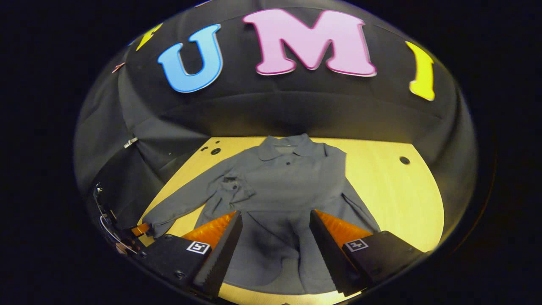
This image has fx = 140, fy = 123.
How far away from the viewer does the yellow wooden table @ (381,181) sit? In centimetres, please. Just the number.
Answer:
32.4
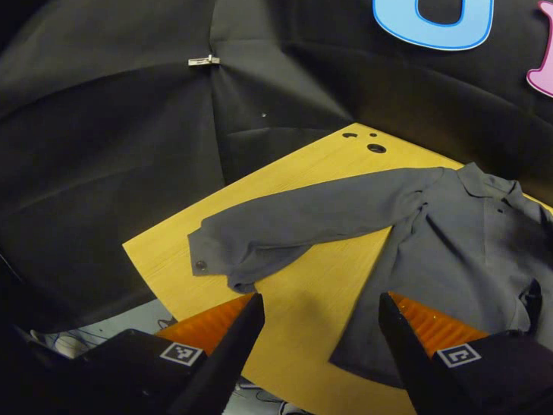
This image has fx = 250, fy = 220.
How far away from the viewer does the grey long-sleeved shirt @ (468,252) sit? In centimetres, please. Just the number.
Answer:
28.5
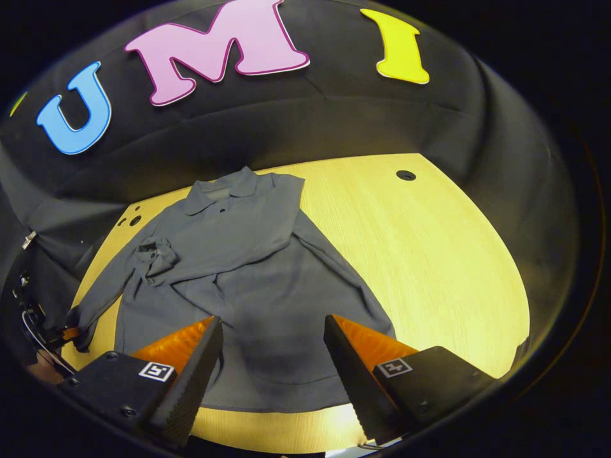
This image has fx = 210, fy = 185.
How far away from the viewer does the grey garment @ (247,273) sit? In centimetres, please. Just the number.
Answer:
32.4
